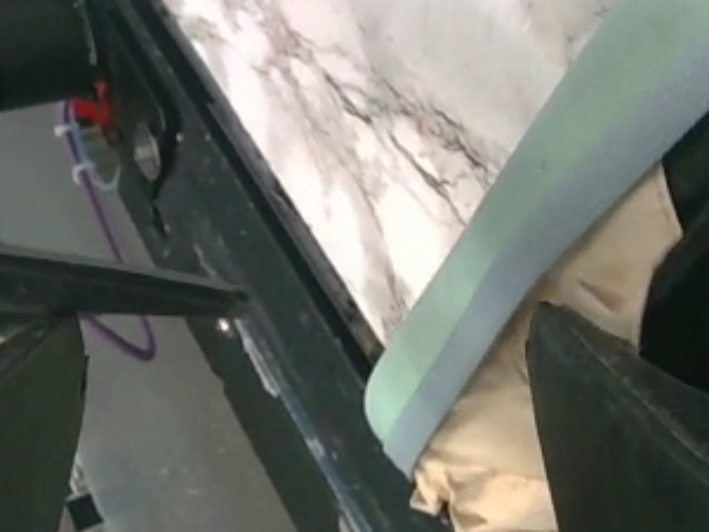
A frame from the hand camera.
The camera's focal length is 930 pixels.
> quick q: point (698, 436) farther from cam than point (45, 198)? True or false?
false
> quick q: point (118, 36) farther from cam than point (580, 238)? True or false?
true
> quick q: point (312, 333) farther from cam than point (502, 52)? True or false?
true
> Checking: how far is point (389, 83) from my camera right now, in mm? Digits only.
305
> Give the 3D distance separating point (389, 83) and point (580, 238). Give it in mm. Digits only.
175
